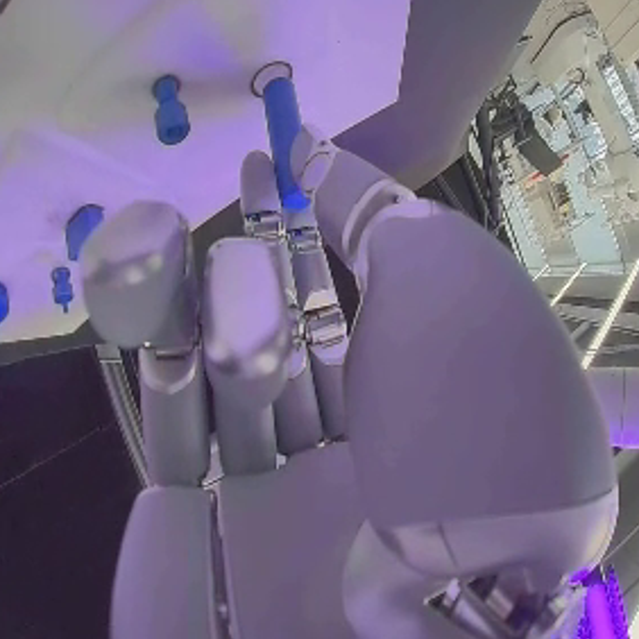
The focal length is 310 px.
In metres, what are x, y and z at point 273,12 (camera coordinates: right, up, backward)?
(-0.024, 0.098, -0.098)

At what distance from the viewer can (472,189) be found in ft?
2.23

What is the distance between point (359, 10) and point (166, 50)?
91 mm

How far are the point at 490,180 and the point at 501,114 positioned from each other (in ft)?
7.99

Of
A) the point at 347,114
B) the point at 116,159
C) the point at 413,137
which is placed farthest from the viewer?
the point at 413,137

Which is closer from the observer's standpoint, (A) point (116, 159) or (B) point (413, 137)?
(A) point (116, 159)

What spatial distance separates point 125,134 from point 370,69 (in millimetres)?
146

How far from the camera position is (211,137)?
152mm

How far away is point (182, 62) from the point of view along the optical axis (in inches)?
3.89

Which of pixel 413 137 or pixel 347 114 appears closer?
pixel 347 114

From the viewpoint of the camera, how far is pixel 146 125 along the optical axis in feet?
0.39

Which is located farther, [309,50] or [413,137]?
[413,137]

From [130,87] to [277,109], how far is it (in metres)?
0.07

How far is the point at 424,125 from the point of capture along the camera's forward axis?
1.000 ft

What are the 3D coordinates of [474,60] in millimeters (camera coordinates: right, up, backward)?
(135, 186, -207)

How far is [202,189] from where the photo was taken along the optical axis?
0.655 ft

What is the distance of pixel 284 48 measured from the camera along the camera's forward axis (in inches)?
4.71

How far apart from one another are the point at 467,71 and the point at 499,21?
2.38 inches

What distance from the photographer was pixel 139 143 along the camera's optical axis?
12.6 cm

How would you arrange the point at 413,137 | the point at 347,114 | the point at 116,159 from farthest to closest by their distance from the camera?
the point at 413,137 > the point at 347,114 > the point at 116,159

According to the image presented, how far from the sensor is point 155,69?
0.10 metres

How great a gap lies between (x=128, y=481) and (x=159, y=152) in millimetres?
780

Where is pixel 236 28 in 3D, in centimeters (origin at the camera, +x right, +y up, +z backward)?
(-3.7, 9.0, -9.7)
